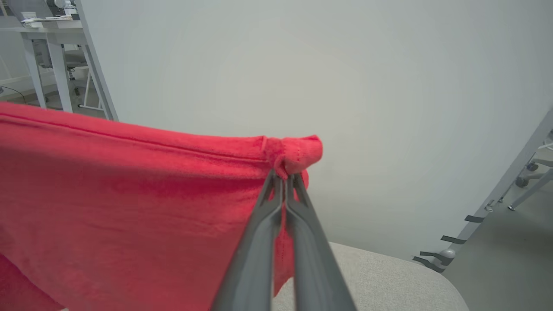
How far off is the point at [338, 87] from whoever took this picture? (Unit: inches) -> approx. 19 in
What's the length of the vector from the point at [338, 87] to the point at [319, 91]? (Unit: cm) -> approx. 4 cm
